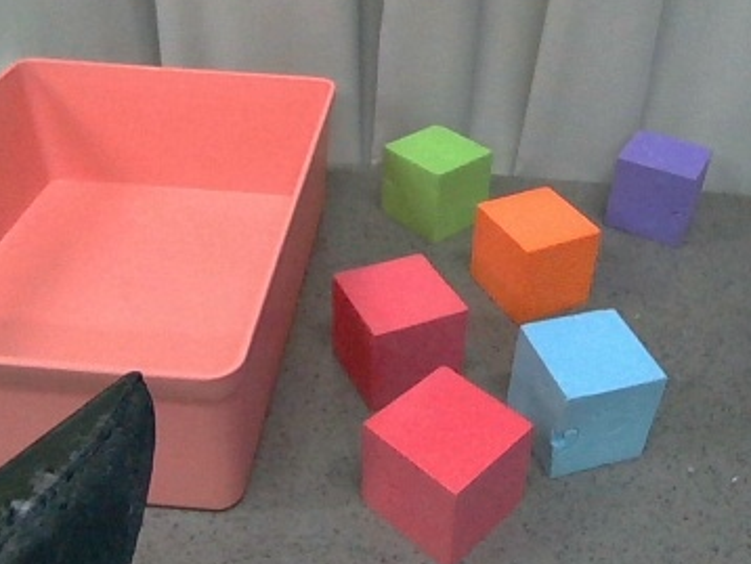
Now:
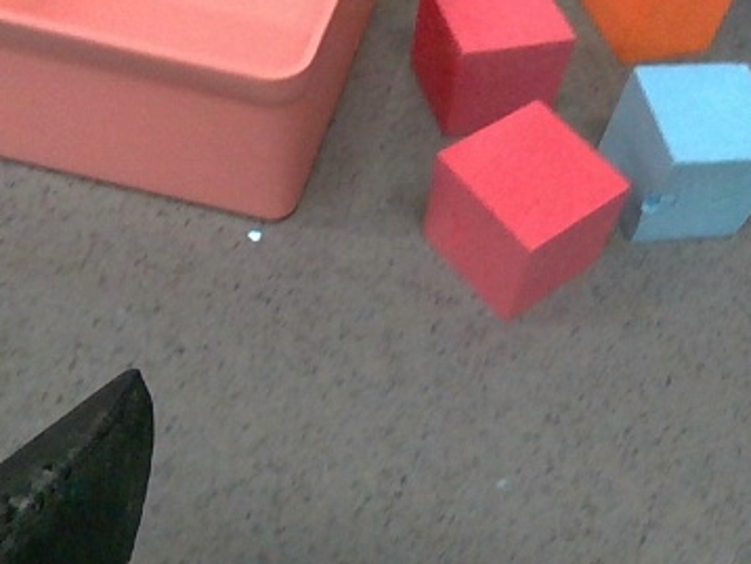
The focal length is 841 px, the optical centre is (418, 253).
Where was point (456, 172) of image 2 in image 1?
[382, 439]
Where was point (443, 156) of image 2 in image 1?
[370, 426]
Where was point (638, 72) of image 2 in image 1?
[524, 329]
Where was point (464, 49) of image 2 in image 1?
[375, 332]
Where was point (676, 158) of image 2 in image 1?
[568, 395]
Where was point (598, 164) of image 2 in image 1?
[506, 412]
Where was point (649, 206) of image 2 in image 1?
[557, 442]
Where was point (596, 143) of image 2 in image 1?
[504, 395]
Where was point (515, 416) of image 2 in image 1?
out of view
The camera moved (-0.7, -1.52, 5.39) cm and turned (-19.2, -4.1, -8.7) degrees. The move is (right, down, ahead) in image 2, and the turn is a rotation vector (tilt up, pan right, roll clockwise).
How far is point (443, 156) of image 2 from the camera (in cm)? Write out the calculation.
Same point in image 1: (370, 426)
Lens distortion: small
Without the rotation = (370, 426) rotated by (19.2, 4.1, 8.7) degrees = (427, 137)
Shift in y = 137 - 156 = -19 px
Pixels from centre = 137 - 253 = -116 px
Depth = (focal length * move down - pixels from centre * move ahead) / shift = (841 * (-1.52) - (-116) * 5.39) / (-19) = (-1278.32 - (-625.24)) / (-19) = -653.08 / (-19) = 34.4 cm
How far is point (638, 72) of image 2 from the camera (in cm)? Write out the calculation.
Same point in image 1: (524, 329)
Lens distortion: small
Without the rotation = (524, 329) rotated by (19.2, 4.1, 8.7) degrees = (598, 64)
Shift in x = 598 - 638 = -40 px
Pixels from centre = 598 - 418 = 180 px
Depth = (focal length * move right - pixels from centre * move ahead) / shift = (841 * (-0.7) - 180 * 5.39) / (-40) = (-588.7 - 970.2) / (-40) = -1558.9 / (-40) = 39.0 cm
